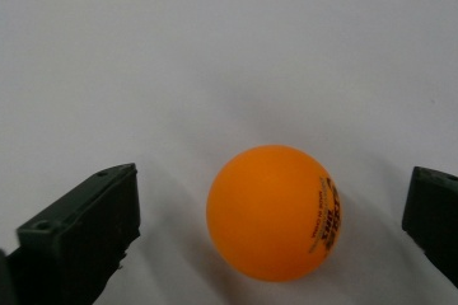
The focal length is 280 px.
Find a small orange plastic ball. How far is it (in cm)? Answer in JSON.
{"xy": [272, 212], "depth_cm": 7.1}
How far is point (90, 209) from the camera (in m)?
0.059
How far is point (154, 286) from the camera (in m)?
0.092
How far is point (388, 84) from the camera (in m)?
0.129
